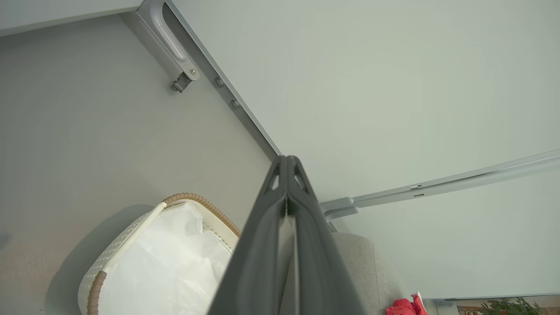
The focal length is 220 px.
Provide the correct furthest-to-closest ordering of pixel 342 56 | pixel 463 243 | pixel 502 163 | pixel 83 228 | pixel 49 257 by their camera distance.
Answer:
1. pixel 463 243
2. pixel 502 163
3. pixel 342 56
4. pixel 83 228
5. pixel 49 257

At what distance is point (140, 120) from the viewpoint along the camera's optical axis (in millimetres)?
494

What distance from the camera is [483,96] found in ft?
1.767

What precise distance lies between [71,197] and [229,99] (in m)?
0.556

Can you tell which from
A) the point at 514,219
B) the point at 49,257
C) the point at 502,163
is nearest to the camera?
the point at 49,257

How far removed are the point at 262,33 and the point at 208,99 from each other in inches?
10.81

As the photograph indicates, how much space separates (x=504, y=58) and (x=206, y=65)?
841mm

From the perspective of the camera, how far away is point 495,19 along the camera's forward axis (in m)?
0.428

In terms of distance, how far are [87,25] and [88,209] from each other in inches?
16.12

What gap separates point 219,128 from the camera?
70.6cm

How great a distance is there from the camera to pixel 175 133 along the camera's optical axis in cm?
56.4

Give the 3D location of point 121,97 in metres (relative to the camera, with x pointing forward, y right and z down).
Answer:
(0.471, -0.361, -0.137)

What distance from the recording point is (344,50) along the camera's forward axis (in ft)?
1.817

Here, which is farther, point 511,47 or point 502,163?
point 502,163

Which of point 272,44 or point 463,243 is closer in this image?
point 272,44

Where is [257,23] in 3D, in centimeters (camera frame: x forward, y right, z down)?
(56.0, -6.1, -36.2)

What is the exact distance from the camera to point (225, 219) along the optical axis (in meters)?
0.432

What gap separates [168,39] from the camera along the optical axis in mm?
519

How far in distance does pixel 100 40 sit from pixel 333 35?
1.841 ft

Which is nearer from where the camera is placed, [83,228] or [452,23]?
[83,228]

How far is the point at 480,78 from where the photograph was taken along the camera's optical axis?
1.680 feet

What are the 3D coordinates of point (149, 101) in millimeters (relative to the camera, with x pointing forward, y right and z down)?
(527, -327, -141)

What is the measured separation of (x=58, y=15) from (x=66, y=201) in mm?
318
